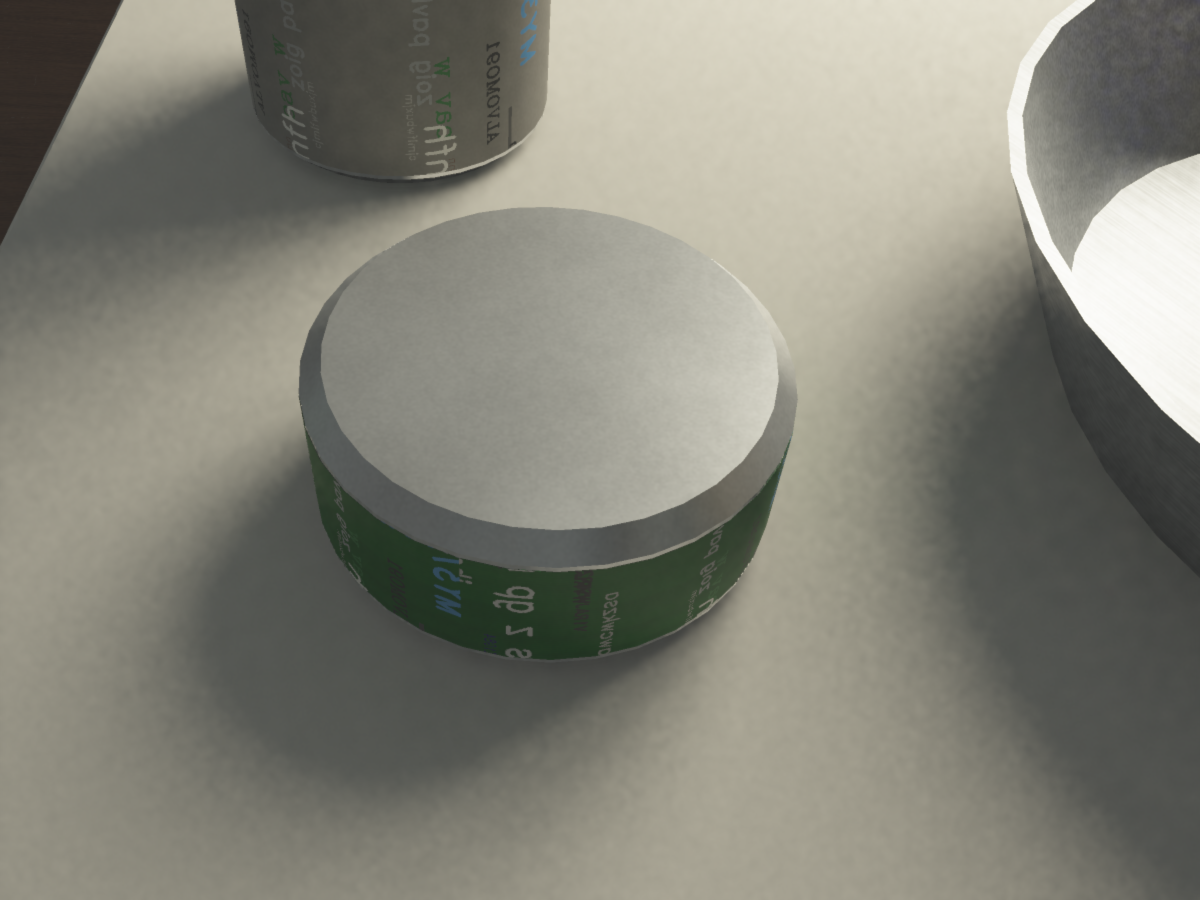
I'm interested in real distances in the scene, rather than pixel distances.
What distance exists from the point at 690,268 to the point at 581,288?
0.021 m

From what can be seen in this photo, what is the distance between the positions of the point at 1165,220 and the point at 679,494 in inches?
6.95

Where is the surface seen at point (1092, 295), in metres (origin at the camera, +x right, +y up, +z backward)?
(0.111, 0.035, -0.267)

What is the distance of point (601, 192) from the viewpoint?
0.940 feet

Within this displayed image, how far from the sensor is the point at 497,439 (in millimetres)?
186

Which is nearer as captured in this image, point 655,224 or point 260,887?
point 260,887

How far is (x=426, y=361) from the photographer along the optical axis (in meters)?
0.196

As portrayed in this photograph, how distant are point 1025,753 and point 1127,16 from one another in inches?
7.30

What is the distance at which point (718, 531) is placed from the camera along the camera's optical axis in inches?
7.26

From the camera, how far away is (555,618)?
0.608ft

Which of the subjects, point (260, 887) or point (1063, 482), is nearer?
point (260, 887)

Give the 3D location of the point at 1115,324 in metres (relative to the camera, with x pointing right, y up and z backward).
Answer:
(0.114, 0.028, -0.261)

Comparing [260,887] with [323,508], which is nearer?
[260,887]

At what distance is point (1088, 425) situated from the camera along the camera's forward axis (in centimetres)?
23.6

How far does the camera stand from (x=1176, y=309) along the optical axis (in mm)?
266

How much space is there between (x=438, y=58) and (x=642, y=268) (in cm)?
7.9

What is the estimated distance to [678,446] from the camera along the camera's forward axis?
7.38 inches
